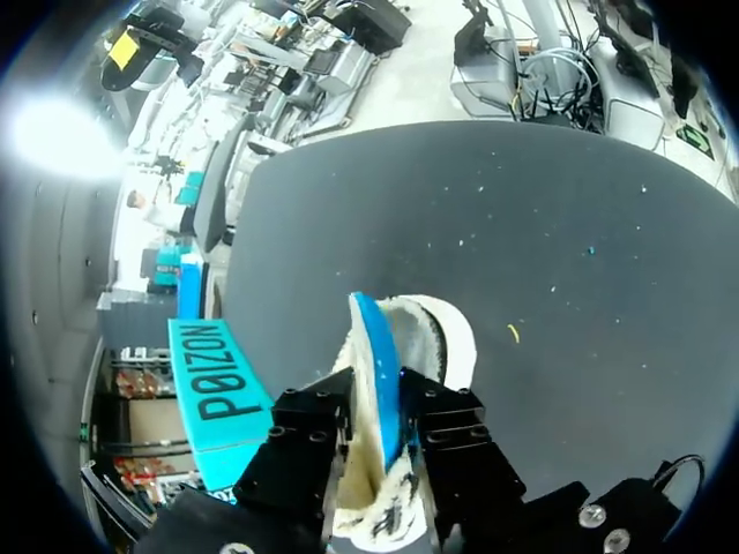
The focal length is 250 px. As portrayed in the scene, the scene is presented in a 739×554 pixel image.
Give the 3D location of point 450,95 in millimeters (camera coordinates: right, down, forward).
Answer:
(374, -952, 917)

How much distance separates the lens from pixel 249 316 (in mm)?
411

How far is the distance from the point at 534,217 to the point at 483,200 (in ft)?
0.129

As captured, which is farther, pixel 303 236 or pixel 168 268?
pixel 168 268

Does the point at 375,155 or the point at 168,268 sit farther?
the point at 168,268

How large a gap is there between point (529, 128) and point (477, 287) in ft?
0.429

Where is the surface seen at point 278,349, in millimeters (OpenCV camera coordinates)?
(-143, 95, 327)

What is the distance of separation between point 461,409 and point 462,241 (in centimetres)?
12.0

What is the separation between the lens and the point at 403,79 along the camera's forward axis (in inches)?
44.33

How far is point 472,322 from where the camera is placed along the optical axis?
0.156 m

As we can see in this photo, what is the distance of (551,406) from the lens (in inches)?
4.40

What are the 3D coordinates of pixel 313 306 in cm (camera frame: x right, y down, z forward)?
(-7.3, 2.6, 27.4)

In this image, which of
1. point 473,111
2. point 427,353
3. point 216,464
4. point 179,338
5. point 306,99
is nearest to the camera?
point 427,353

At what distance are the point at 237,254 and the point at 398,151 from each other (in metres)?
0.453

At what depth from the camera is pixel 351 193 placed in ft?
0.807

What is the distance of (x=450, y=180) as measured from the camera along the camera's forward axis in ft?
0.566

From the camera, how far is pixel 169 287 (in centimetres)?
133.3

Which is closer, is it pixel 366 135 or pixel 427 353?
pixel 427 353

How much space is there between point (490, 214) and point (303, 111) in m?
2.342

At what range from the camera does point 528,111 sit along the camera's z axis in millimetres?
580

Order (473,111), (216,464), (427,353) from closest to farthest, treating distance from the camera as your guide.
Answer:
(427,353)
(216,464)
(473,111)

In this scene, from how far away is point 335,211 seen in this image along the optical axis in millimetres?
261

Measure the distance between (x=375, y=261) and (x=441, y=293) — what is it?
0.070 meters
